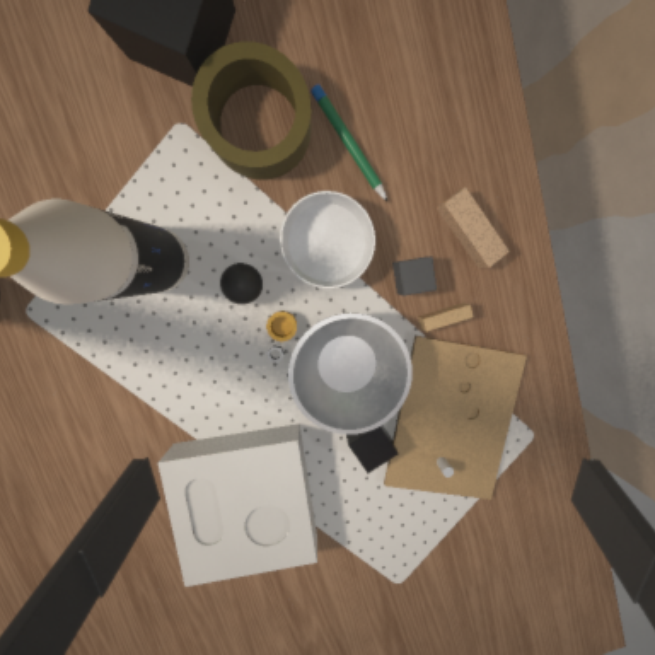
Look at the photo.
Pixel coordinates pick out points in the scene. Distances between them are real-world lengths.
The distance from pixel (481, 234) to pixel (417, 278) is 3 in.
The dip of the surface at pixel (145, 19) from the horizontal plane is 0 degrees.
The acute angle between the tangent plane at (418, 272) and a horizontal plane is 0 degrees.
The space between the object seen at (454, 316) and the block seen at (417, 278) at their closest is 1 in.
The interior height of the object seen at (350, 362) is 2 in.
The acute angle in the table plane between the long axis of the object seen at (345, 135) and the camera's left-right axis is 55 degrees.
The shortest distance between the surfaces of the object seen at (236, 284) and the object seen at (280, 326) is 1 in.
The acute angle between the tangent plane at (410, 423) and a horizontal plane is 0 degrees.
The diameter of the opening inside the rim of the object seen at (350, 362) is 4 in.
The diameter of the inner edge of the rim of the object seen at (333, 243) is 3 in.
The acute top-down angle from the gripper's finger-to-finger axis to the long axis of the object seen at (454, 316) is 16 degrees.
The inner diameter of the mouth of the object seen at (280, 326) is 1 in.
